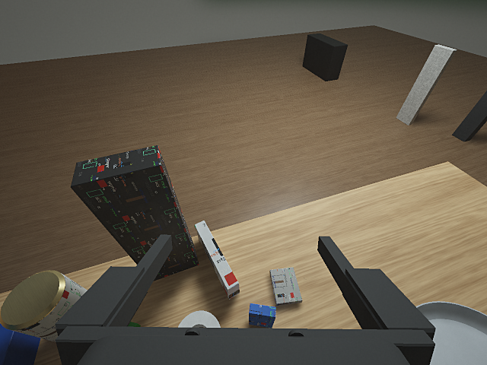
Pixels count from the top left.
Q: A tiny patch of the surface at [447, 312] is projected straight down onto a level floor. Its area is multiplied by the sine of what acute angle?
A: 61 degrees.
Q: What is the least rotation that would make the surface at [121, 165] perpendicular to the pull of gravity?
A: 0 degrees.
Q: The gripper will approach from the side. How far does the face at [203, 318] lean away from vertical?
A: 90 degrees.
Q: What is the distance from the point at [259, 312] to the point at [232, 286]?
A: 5.9 centimeters.
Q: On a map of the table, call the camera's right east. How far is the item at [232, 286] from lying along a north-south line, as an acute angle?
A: 30 degrees.
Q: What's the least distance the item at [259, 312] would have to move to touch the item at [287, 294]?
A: 1.9 centimeters.
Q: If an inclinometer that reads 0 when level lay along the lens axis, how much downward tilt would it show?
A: 46 degrees.
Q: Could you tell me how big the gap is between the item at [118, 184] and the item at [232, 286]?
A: 1.4 centimeters.
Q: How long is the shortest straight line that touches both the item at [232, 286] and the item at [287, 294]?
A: 5.7 centimeters.
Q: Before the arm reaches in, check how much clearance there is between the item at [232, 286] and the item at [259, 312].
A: 3.6 centimeters.
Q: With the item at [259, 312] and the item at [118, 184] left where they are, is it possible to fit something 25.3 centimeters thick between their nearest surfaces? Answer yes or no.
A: No.
